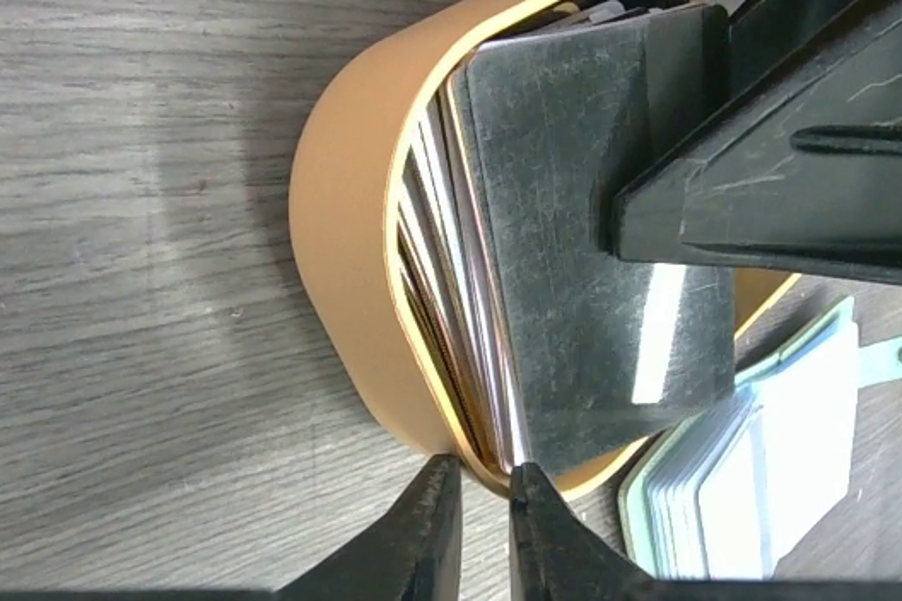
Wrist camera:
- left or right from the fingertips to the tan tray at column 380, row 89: left
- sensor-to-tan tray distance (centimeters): 12.5
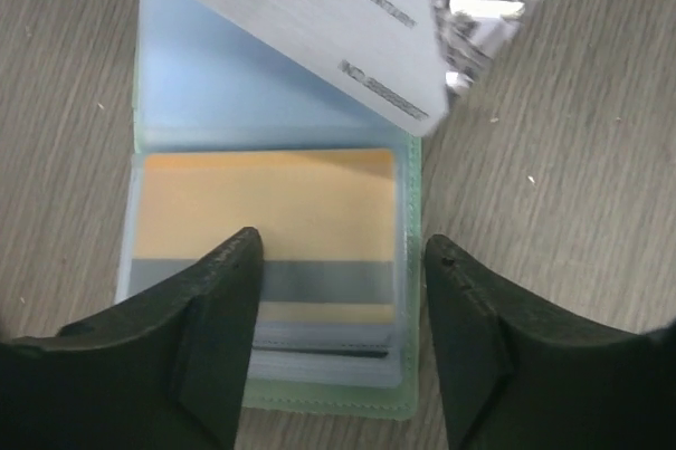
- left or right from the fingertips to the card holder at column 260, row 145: left
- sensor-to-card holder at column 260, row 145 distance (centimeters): 16.1
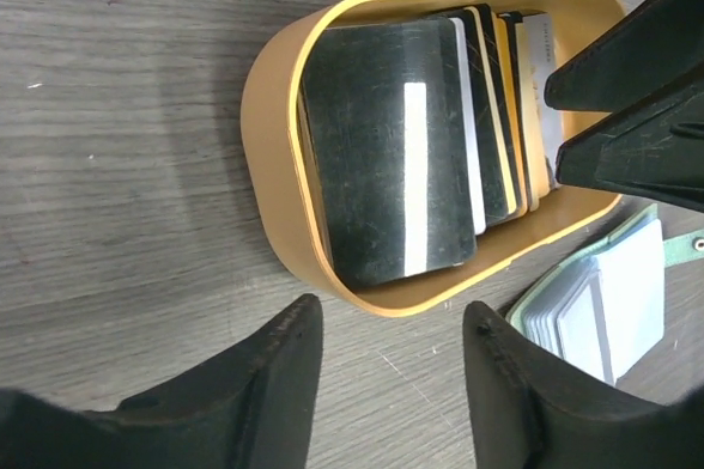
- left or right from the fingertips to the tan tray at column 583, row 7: right
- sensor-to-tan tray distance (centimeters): 23.3
